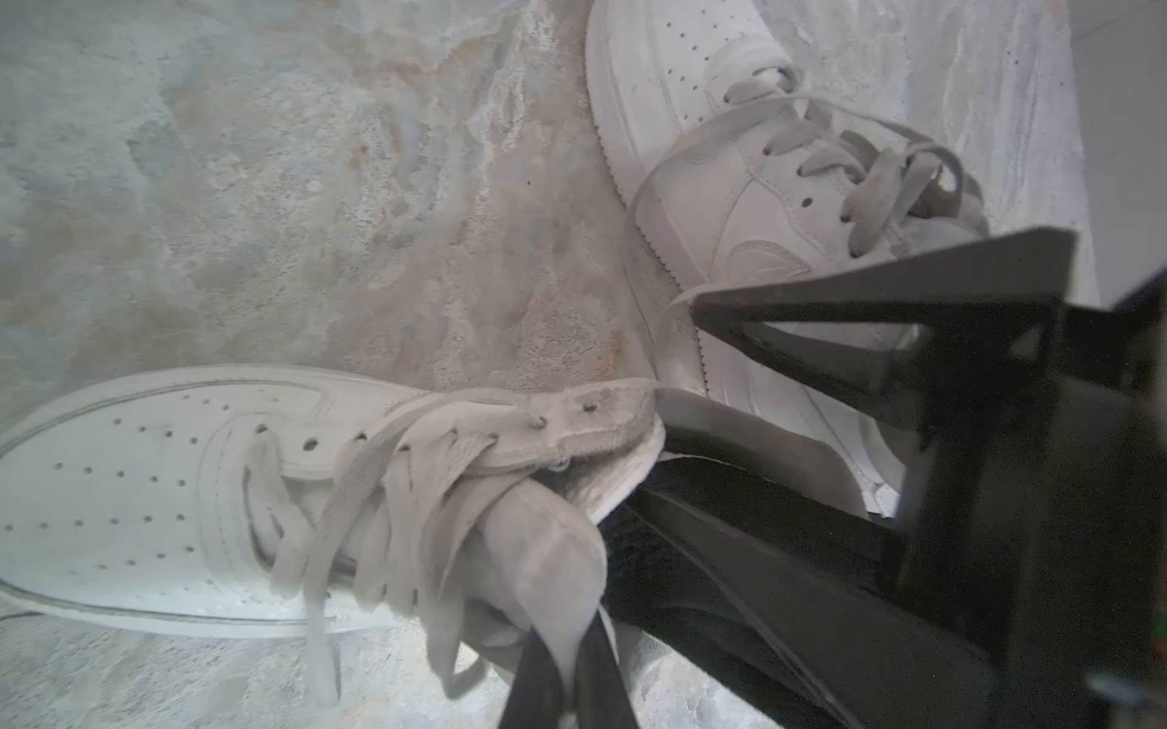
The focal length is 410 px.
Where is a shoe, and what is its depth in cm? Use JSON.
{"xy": [200, 492], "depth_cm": 14.0}
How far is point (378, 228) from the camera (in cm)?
18.0
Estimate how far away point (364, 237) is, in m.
0.178
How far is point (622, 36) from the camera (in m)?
0.203
